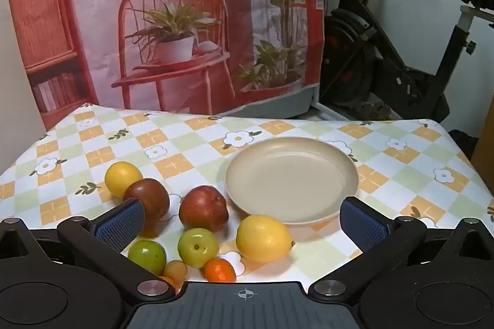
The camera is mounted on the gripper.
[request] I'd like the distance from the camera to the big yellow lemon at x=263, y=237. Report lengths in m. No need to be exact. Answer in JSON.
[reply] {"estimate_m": 0.31}
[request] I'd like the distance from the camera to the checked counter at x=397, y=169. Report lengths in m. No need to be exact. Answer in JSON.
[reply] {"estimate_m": 0.45}
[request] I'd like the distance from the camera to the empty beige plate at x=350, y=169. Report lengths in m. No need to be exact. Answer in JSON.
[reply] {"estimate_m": 0.44}
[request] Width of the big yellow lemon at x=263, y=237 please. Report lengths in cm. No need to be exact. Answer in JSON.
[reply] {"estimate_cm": 6}
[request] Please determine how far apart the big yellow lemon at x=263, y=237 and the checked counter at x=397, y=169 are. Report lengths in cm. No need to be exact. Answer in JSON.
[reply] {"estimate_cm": 28}
